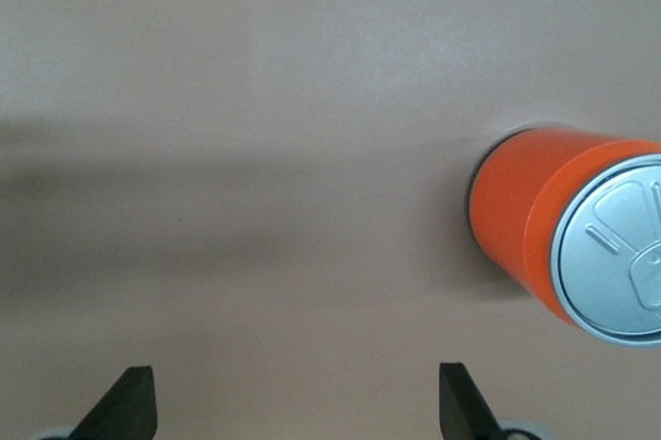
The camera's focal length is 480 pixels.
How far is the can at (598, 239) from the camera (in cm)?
41.4
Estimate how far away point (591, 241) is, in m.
0.392
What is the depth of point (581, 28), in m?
0.552
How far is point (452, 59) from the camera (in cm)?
55.8
